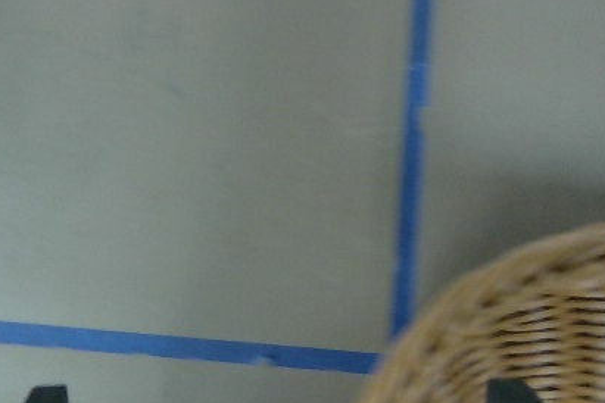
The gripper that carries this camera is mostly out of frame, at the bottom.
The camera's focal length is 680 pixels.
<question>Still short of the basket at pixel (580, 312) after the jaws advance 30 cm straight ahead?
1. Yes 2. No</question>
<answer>2.</answer>
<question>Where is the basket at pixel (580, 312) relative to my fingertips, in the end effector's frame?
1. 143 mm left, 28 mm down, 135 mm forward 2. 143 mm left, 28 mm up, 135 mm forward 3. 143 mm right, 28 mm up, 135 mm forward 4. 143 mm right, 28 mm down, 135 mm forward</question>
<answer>4.</answer>
